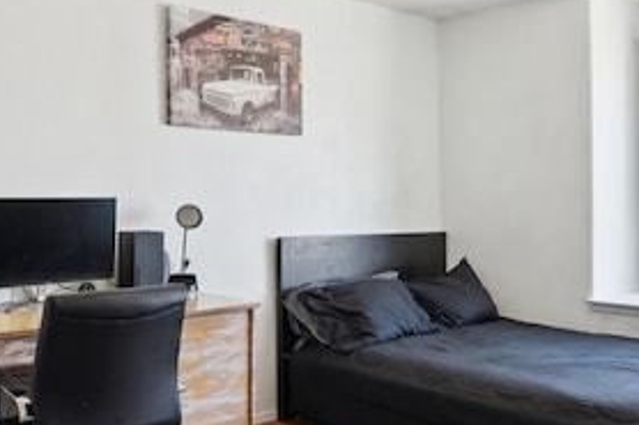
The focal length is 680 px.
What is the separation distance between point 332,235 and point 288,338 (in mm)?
686

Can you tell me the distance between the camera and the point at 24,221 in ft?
8.69

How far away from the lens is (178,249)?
3389mm

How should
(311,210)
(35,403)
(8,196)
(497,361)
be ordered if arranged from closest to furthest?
(35,403)
(8,196)
(497,361)
(311,210)

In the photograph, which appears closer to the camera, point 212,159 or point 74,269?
point 74,269

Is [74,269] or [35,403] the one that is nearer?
[35,403]

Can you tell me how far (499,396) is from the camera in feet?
9.64

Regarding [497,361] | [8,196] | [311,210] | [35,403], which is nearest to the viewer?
[35,403]

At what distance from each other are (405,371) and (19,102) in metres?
2.15

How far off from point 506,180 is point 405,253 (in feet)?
2.66

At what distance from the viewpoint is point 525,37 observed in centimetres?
445

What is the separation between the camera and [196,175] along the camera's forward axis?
3.47 m

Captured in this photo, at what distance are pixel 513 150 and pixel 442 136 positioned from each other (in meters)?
0.56

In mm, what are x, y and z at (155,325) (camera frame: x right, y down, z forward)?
(-543, 368, 2165)

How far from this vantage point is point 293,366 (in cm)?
378

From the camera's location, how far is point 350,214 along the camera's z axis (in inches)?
168

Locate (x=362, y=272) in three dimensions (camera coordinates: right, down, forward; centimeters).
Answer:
(24, 37, 425)

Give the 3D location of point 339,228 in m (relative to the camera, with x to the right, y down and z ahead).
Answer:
(0.10, 0.10, 4.20)

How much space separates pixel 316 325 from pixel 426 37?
2.28 metres

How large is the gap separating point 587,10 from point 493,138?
3.10 ft

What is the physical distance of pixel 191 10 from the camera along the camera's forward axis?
11.2 ft

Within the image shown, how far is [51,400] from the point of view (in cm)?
201

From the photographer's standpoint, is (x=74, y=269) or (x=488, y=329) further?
(x=488, y=329)
